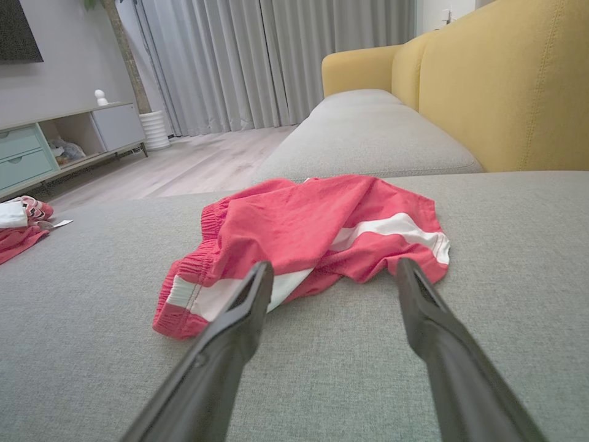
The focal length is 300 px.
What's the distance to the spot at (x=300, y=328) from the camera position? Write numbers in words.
Twenty-two centimetres.
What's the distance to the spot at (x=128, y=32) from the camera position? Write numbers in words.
Three hundred fifty-eight centimetres.
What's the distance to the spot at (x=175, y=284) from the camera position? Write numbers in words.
Twenty-one centimetres.
